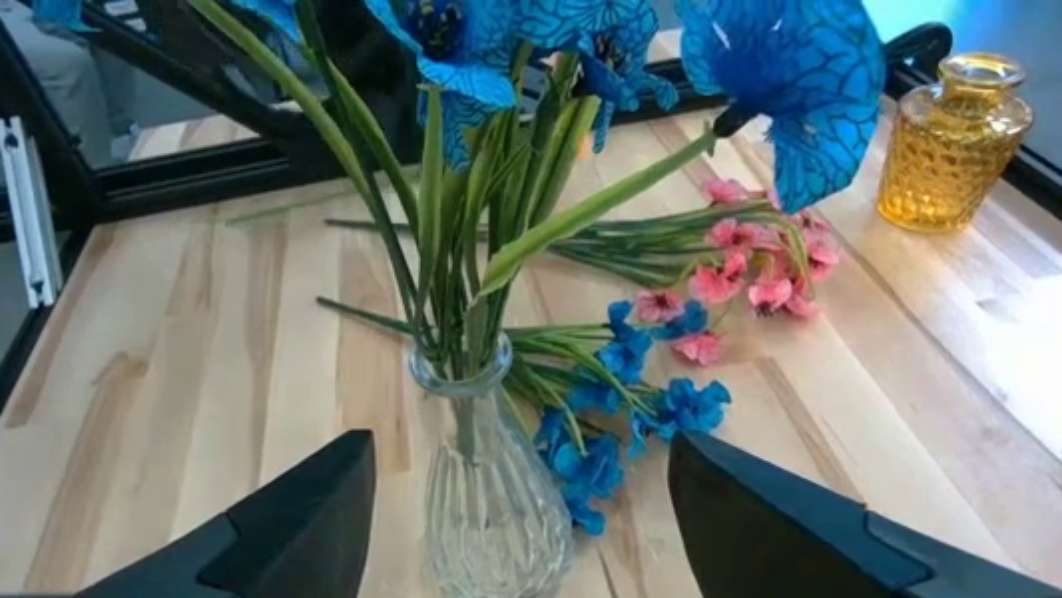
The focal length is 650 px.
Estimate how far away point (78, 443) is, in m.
0.404
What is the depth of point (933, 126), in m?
0.403
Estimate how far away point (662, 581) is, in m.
0.298
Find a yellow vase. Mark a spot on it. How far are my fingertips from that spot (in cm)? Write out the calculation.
Where the fingertips would meet: pixel (538, 463), depth ≈ 10.9 cm
Yellow vase: pixel (965, 118), depth ≈ 39.5 cm
Forward = object depth − fingertip depth = 39.5 − 10.9 = 28.6 cm
Right of the fingertips ≈ 29.2 cm
Down from the fingertips ≈ -16.4 cm
Total distance = √(forward² + right² + down²) = √(28.6² + 29.2² + (-16.4)²) = 44.0 cm
